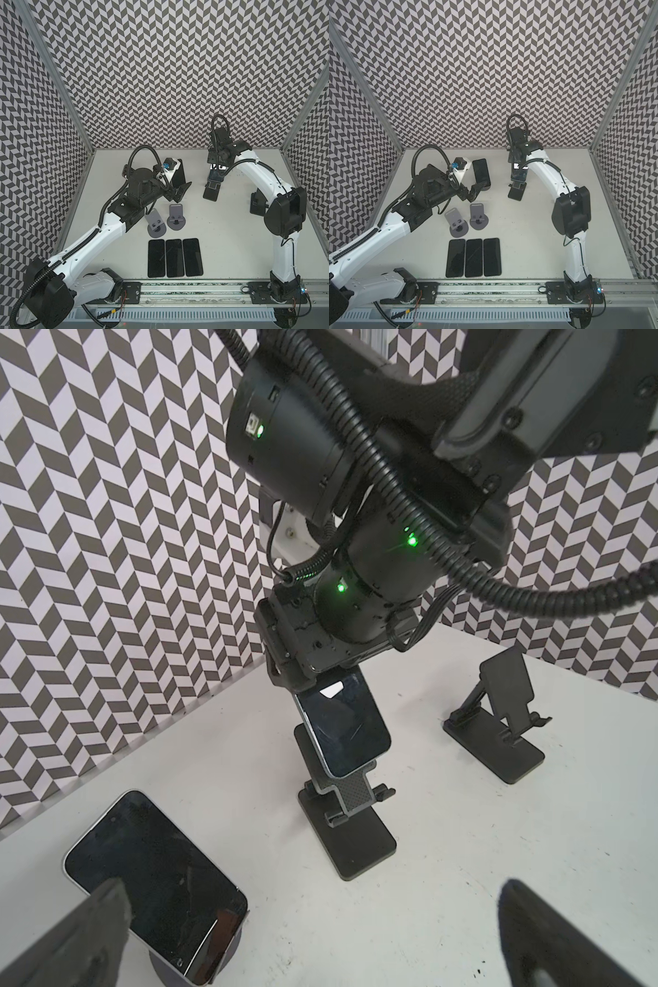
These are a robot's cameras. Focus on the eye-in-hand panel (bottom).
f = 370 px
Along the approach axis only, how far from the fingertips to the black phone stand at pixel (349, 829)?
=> 0.233 metres
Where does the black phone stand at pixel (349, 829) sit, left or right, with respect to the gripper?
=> Right
